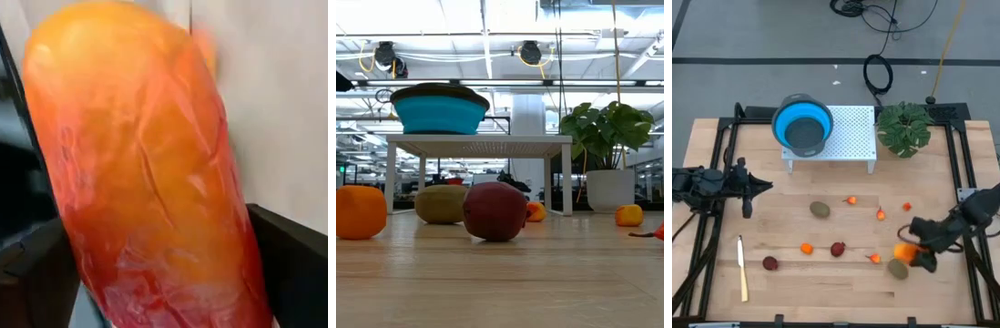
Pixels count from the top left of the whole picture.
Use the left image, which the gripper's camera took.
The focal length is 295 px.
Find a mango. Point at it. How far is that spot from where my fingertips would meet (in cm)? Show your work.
Where the fingertips would meet: at (163, 215), depth ≈ 10.9 cm
Mango: at (143, 173), depth ≈ 6.6 cm
Forward = object depth - fingertip depth = 6.6 - 10.9 = -4.3 cm
Right of the fingertips ≈ -0.9 cm
Down from the fingertips ≈ -1.7 cm
Total distance = √(forward² + right² + down²) = √((-4.3)² + (-0.9)² + (-1.7)²) = 4.7 cm
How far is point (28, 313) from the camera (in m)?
0.060
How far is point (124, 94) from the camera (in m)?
0.064
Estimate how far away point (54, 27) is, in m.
0.067
